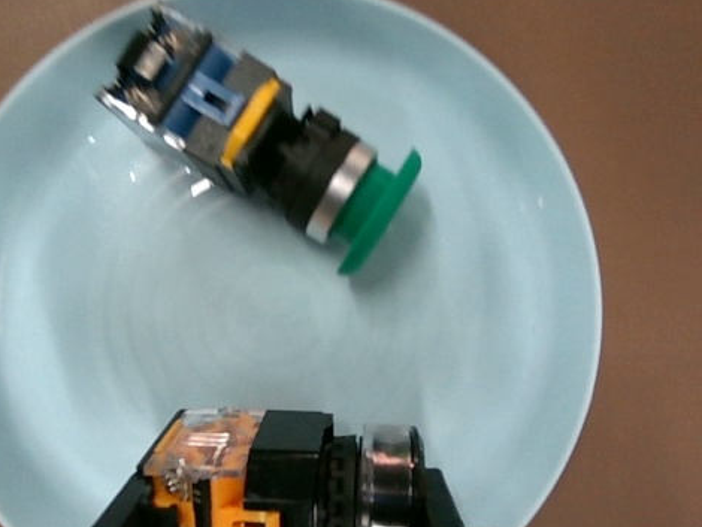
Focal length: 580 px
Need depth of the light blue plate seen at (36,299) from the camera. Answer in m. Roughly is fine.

0.17 m.

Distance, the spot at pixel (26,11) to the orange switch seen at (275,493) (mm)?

158 mm.

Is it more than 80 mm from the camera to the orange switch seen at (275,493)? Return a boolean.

True

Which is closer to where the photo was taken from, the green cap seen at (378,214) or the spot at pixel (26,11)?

The green cap seen at (378,214).

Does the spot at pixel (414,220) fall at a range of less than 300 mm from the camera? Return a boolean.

True

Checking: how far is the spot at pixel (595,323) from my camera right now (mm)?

164 mm.

